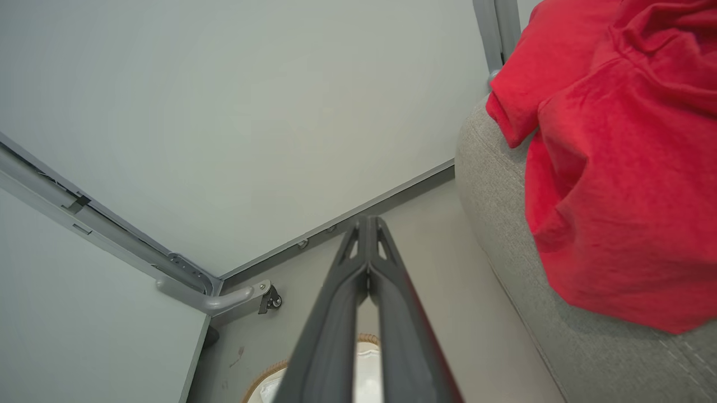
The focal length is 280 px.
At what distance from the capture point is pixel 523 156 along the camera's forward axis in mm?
255

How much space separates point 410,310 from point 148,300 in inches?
31.27

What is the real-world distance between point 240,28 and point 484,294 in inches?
26.30

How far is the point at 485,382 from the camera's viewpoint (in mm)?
422

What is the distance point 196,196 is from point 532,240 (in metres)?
0.721

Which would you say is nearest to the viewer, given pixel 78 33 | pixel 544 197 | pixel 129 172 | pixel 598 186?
pixel 598 186

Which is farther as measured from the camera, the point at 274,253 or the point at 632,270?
the point at 274,253

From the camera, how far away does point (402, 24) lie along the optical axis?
513 mm

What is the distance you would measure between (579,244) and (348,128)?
21.12 inches

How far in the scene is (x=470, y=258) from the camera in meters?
0.579

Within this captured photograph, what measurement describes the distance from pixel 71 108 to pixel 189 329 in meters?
0.565

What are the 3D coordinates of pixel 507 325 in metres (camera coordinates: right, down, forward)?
(0.255, 0.214, 0.460)

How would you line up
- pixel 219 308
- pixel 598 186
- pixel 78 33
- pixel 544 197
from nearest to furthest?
pixel 598 186, pixel 544 197, pixel 78 33, pixel 219 308

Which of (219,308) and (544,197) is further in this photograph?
(219,308)

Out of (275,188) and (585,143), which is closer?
(585,143)

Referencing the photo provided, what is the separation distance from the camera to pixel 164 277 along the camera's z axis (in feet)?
2.240

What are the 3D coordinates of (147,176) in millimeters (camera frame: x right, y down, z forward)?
(-499, -58, 636)

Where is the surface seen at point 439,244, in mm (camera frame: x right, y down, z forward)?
(191, 103, 642)

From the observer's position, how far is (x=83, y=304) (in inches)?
20.33

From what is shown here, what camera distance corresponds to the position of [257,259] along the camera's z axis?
84.4cm

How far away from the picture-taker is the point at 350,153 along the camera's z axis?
663 mm

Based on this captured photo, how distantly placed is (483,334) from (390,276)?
0.493 m

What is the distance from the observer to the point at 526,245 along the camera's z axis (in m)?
0.239
